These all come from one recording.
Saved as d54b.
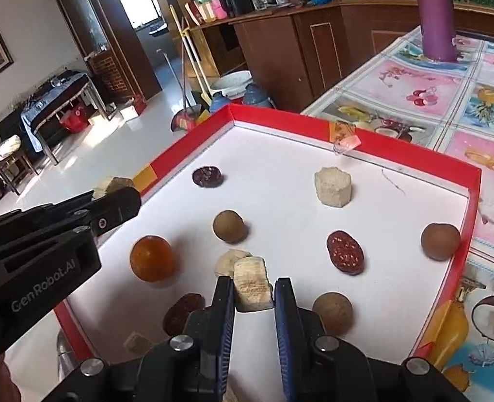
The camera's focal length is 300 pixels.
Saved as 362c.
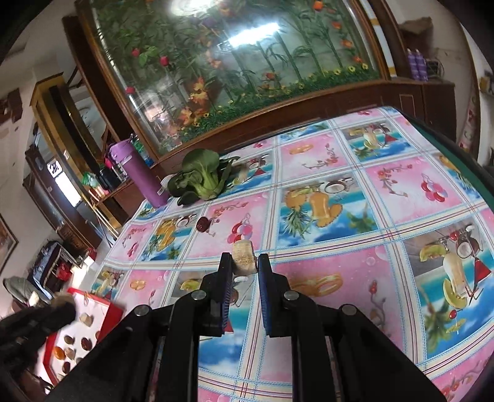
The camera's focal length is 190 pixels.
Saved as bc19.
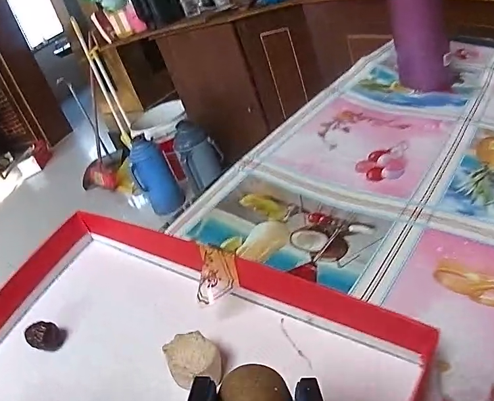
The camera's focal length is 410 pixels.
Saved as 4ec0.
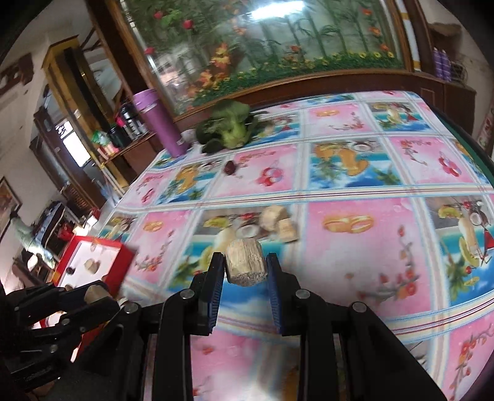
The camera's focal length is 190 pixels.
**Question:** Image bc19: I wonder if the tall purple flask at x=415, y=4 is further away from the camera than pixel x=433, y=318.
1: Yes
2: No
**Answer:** 1: Yes

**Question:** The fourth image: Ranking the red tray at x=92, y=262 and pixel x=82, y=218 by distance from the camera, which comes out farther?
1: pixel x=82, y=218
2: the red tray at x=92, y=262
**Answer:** 1: pixel x=82, y=218

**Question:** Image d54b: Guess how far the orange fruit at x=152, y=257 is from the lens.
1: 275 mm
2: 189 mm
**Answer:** 2: 189 mm

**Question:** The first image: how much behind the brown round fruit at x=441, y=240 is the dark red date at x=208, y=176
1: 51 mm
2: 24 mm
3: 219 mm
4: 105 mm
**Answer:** 4: 105 mm

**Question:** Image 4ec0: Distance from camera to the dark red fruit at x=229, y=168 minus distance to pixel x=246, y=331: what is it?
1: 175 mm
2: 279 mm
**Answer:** 1: 175 mm

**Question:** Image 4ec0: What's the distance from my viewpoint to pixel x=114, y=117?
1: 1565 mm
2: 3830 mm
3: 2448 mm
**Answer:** 1: 1565 mm

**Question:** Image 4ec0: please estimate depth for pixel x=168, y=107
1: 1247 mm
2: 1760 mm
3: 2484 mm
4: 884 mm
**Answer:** 1: 1247 mm

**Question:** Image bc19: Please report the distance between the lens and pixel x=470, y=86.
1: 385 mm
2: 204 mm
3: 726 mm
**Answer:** 1: 385 mm

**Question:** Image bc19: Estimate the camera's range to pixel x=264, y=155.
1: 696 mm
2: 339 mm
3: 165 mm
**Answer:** 2: 339 mm

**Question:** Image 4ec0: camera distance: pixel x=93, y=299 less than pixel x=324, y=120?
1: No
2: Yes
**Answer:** 2: Yes

